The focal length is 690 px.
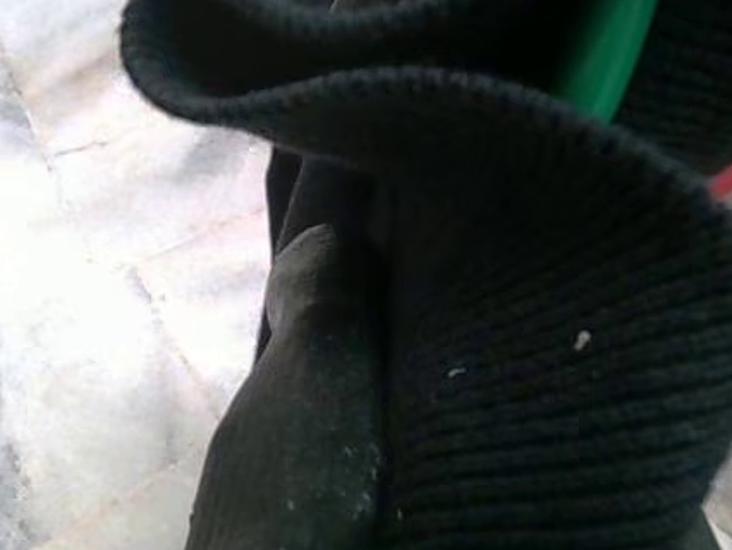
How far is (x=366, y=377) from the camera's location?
0.06 metres

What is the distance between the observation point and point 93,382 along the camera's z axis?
785mm

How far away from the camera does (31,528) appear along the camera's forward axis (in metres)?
0.71

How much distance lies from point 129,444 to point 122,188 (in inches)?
12.89

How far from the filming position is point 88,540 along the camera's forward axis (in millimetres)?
721

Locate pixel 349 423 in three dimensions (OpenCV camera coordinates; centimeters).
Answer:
(-0.1, 1.2, 5.8)

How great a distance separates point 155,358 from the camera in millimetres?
808

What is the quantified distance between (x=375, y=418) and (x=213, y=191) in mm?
880

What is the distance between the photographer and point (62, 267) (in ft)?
2.74

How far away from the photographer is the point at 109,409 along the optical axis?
777 mm

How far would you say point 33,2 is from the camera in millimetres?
983

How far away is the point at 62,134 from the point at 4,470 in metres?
0.43

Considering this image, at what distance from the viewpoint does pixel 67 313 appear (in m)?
0.81

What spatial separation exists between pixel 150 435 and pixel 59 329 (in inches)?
6.58

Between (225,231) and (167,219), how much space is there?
76 mm

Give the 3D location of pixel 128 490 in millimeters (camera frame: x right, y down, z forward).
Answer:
(-256, 232, 751)

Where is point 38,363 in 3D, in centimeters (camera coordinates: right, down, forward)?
(-37.2, 10.1, 78.5)

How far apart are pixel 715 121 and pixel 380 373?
0.04 metres
